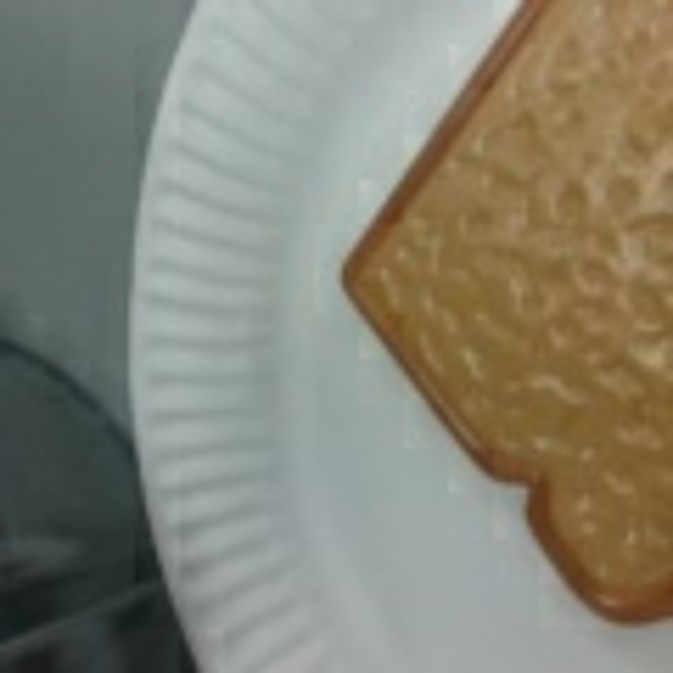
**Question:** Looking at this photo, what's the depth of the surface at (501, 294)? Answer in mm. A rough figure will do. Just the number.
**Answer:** 139

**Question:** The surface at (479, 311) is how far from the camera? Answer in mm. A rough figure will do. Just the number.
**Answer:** 142

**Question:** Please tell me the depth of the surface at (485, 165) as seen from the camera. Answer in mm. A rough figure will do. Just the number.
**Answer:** 139

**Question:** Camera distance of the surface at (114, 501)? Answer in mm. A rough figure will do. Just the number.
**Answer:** 226

